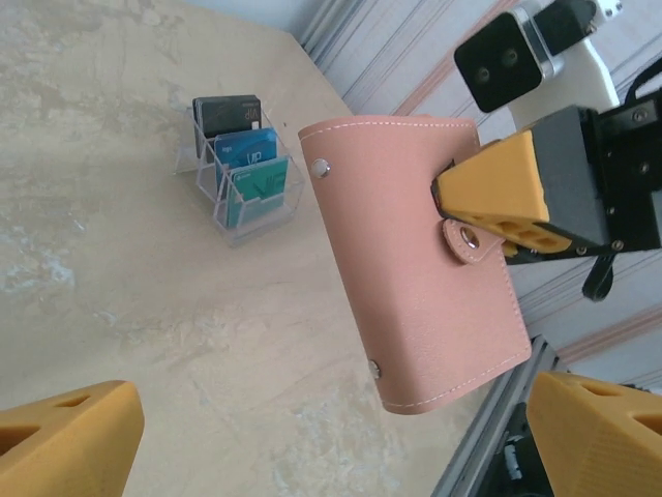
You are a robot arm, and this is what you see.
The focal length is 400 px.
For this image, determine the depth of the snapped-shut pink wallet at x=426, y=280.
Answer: Approx. 14.7 cm.
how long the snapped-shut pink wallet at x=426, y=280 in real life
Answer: Approx. 10.4 cm.
